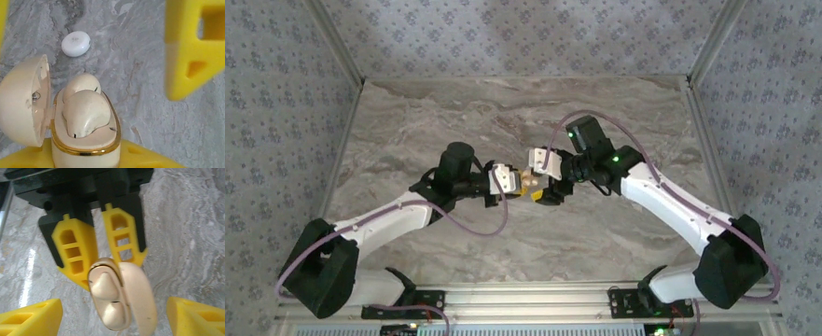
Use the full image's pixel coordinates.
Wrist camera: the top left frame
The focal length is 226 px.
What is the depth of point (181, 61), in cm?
6.6
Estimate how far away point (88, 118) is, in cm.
6.7
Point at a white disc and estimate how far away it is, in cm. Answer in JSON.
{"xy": [76, 43], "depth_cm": 36.0}
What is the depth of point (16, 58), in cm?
42.7
